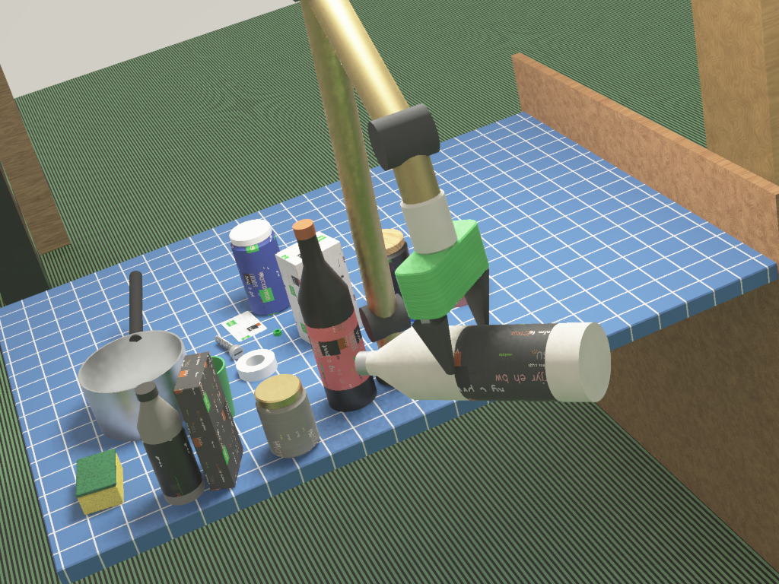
**From this vantage point, how far off is the box near (209, 420)?
1) 1.6 feet
2) 3.0 feet
3) 5.7 feet
4) 10.8 feet**
3)

**What distance separates the bottle near (331, 325) from the camera?
1) 3.8 feet
2) 9.5 feet
3) 6.0 feet**
3)

**In terms of distance to the camera, which is greater: the point at (608, 258) or the jar near (286, 416)?
1) the jar near (286, 416)
2) the point at (608, 258)**
2)

**What distance separates the point at (386, 245) from the camera?
1) 11.5 feet
2) 6.7 feet
3) 3.9 feet
4) 2.2 feet**
2)

